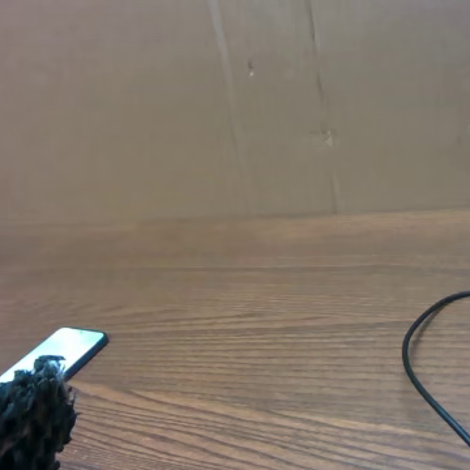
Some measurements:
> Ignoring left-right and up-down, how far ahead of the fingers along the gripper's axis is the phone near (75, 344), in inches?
About 11.3 inches
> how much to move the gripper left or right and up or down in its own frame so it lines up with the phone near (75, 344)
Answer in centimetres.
Left: 22.6 centimetres, then down: 22.3 centimetres
